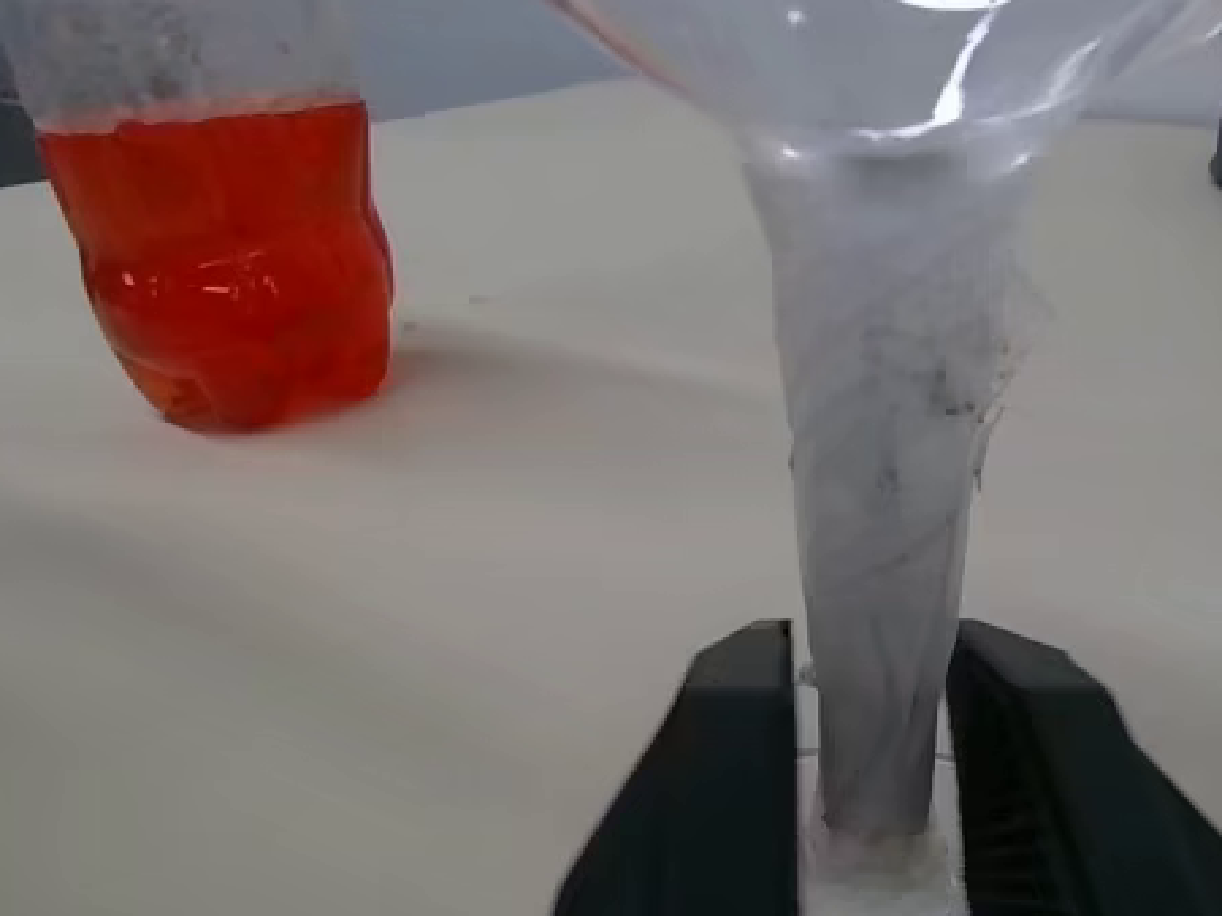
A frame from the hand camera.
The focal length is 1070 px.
<question>In a vertically flipped version of this photo, is the red-labelled bottle seen at (180,58) on the right or left?</question>
<answer>Left.</answer>
<question>If you stood behind the camera looking the way it points, which hand would be on the side of the red-labelled bottle seen at (180,58): left or right?</question>
<answer>Left.</answer>
